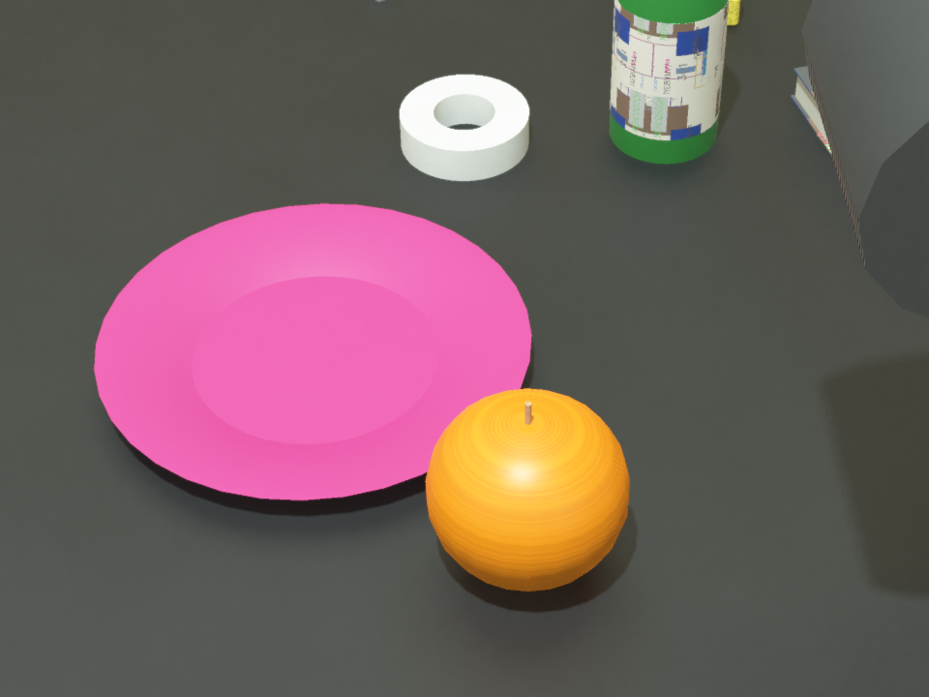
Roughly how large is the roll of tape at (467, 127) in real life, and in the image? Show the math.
Actual span: about 6.5 cm
Opposite edges: (401, 127), (528, 127)
Span in the image = 528 - 401 = 127 px
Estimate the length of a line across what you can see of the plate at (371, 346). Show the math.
Actual span: about 19.6 cm
Opposite edges: (94, 370), (531, 333)
Span in the image = sqrt((531 - 94)^2 + (370 - 333)^2) = 439 px
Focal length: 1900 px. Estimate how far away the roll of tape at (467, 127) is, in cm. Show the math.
Depth = focal length * actual span / span in the image = 1900 * 6.5 / 127 = 97.2 cm
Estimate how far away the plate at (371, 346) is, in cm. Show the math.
Depth = focal length * actual span / span in the image = 1900 * 19.6 / 439 = 84.8 cm
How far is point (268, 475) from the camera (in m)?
0.80
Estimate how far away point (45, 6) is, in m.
1.09
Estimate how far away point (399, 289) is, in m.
0.90
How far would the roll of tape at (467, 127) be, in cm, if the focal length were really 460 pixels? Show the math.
Depth = focal length * actual span / span in the image = 460 * 6.5 / 127 = 23.5 cm
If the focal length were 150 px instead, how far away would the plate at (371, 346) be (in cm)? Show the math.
Depth = focal length * actual span / span in the image = 150 * 19.6 / 439 = 6.7 cm
